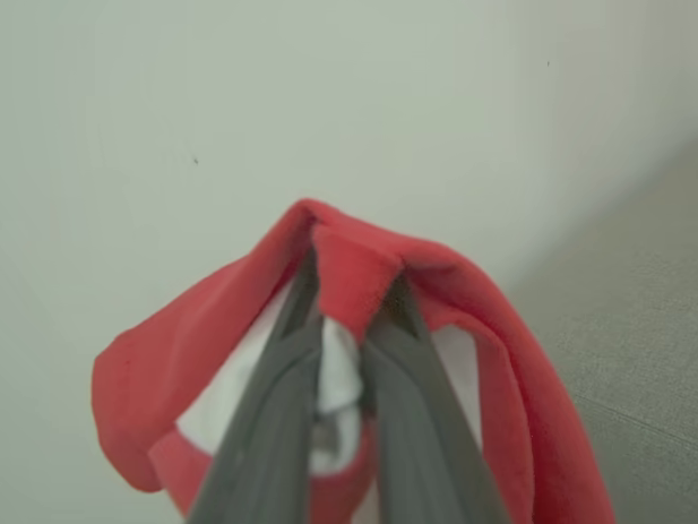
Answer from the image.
Estimate the camera's range to the surface at 681,239.
Roughly 64.5 centimeters from the viewpoint.

Of the two, the surface at 49,489 and the surface at 618,16, which one is farther back?
My answer is the surface at 618,16.

distance camera the surface at 335,60
Around 60.1 centimeters.

Which of these is closer to the viewer: the surface at 680,2 or the surface at 465,135?
The closer one is the surface at 465,135.

Please estimate how far the surface at 465,135 lies from the surface at 680,2.
62.8 centimeters

